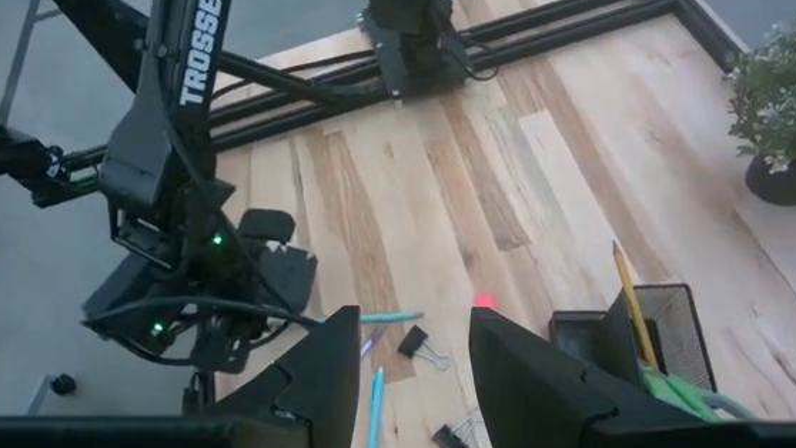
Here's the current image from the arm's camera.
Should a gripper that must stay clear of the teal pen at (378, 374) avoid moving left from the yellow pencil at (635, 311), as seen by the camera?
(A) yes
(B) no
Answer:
A
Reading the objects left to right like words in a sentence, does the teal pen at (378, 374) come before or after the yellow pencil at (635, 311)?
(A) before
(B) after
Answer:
A
